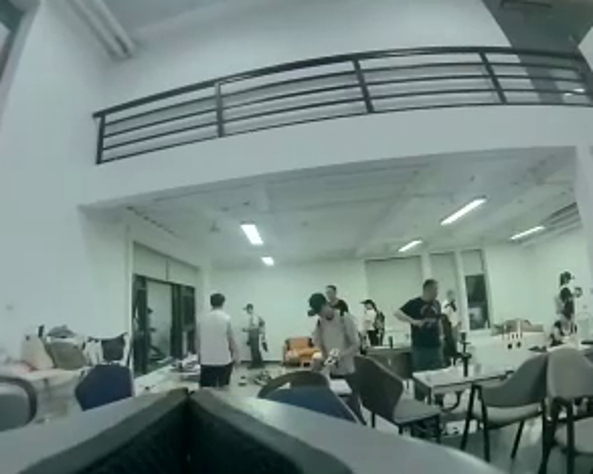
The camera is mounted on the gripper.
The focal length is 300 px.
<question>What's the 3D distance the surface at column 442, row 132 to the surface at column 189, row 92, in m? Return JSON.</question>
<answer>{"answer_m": 3.33}</answer>
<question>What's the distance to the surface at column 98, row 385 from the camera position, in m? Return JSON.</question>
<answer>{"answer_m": 2.03}</answer>
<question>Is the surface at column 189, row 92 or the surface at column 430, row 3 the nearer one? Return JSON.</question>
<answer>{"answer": "surface at column 189, row 92"}</answer>
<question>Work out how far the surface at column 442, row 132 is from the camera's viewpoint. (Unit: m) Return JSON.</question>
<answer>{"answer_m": 3.60}</answer>
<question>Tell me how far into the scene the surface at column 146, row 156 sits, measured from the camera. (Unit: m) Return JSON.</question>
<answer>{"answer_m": 3.53}</answer>
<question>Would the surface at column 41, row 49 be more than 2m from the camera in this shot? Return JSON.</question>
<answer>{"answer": true}</answer>
